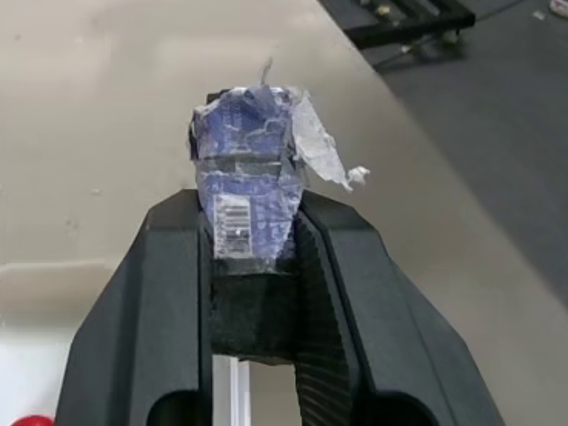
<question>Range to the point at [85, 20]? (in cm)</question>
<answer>36.3 centimetres.</answer>
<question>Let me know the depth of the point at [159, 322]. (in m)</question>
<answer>0.065 metres.</answer>
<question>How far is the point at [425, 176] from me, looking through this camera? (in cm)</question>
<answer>23.5 centimetres.</answer>
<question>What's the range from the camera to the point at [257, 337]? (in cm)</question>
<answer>8.7 centimetres.</answer>
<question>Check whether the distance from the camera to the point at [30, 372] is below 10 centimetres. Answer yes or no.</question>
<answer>No.</answer>
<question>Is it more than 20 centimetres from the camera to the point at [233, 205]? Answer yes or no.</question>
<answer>No.</answer>
